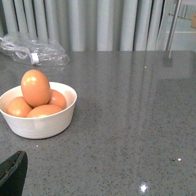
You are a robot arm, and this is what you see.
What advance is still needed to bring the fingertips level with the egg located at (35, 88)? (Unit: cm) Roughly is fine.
20 centimeters.
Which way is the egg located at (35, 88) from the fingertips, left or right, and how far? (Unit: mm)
Left 90 millimeters.
